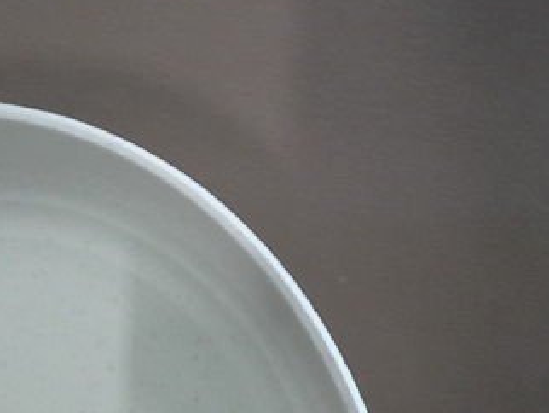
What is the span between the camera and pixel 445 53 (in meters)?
0.181

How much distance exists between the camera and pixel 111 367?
0.194 meters

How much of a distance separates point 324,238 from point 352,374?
0.032 m

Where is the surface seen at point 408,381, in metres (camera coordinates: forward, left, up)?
(0.183, -0.031, -0.040)

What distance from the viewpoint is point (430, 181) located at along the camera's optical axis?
0.596 ft

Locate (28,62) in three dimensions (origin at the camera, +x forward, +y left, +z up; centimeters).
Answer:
(20.0, 6.2, 3.6)

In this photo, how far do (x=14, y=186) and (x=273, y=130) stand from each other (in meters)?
0.062

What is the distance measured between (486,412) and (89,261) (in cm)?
9.9

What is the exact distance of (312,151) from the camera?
0.187 m

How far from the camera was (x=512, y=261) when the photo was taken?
0.584 feet

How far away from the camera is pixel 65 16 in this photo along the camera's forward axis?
19.8 centimetres

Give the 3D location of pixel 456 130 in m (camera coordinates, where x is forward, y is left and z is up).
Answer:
(0.180, -0.042, 0.018)

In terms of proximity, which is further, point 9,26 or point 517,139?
point 9,26

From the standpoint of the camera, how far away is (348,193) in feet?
0.608

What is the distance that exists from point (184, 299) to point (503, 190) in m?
0.078

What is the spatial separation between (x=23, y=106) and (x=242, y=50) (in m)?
0.058

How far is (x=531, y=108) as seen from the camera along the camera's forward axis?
0.177 metres

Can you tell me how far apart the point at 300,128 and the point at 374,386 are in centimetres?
6.3

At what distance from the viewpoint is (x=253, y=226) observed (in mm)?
190

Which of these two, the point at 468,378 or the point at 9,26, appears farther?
the point at 9,26
